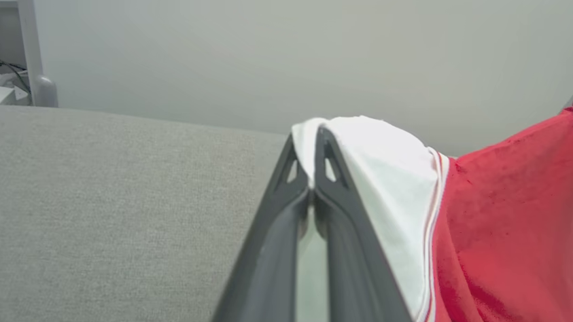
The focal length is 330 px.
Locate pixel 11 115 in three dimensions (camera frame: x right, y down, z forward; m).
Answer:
(-0.361, -0.059, 0.432)

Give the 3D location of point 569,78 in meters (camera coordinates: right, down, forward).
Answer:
(0.665, -0.190, 0.720)

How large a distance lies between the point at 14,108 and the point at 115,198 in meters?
0.245

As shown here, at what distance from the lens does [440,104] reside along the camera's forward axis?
757 mm

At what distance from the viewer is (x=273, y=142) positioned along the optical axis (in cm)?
51.8

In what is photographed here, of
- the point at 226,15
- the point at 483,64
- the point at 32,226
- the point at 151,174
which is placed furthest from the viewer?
the point at 483,64

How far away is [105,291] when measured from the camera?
0.976 ft

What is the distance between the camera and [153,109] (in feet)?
2.422

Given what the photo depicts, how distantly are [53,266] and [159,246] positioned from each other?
0.287 ft

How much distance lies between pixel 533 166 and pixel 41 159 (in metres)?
0.530

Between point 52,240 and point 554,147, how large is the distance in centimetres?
49.6

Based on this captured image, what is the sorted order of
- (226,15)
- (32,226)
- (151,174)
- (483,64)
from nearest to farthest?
1. (32,226)
2. (151,174)
3. (226,15)
4. (483,64)

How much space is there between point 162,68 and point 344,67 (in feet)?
1.245

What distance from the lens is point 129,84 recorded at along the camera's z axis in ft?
2.282

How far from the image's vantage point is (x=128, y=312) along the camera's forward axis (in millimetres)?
290

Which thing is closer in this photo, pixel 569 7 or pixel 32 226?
pixel 32 226

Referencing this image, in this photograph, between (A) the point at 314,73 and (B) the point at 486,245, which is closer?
(B) the point at 486,245

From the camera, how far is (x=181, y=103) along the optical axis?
0.732 meters

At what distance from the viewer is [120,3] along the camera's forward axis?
1.904 ft

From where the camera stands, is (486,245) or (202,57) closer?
(486,245)

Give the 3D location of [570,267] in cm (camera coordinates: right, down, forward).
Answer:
(30.8, 11.7, 35.5)

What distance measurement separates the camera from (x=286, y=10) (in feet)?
1.963

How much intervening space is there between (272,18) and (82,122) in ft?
1.212
